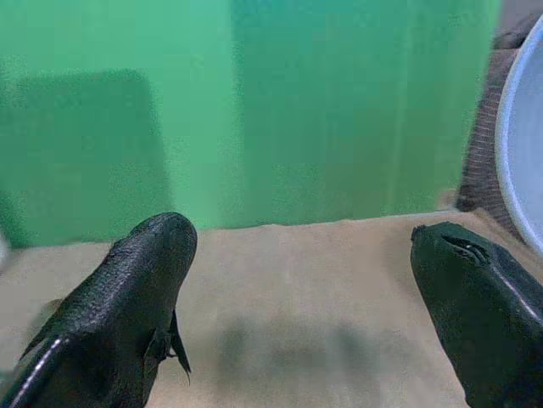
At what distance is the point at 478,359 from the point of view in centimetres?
7.1

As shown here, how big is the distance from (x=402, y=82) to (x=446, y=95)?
0.060 metres

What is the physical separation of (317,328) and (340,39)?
11.86 inches

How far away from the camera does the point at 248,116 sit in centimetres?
41.0

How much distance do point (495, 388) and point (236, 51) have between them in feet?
1.249

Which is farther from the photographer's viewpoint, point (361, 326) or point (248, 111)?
point (248, 111)

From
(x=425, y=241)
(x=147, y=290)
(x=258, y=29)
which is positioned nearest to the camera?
(x=147, y=290)

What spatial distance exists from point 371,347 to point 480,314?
9.97 inches

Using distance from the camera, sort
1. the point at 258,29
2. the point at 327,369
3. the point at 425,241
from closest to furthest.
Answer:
the point at 425,241
the point at 327,369
the point at 258,29

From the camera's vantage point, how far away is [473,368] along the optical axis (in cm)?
7.3

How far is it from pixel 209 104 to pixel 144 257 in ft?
1.173

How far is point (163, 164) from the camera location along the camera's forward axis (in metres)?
0.432

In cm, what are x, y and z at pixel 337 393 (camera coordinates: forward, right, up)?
(26.2, 4.8, -14.5)

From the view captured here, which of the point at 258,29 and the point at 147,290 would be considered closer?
the point at 147,290

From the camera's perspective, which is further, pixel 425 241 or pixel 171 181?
pixel 171 181

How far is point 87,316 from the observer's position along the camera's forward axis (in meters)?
0.058

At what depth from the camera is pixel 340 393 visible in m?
0.262

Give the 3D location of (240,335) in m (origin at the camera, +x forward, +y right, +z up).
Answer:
(0.317, -0.031, -0.121)

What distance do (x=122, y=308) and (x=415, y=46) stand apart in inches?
16.38

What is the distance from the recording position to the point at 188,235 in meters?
0.098

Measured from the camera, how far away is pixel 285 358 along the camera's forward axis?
293mm

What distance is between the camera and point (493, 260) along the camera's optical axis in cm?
7.2

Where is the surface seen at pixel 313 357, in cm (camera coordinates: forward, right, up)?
(29.3, 3.3, -13.1)
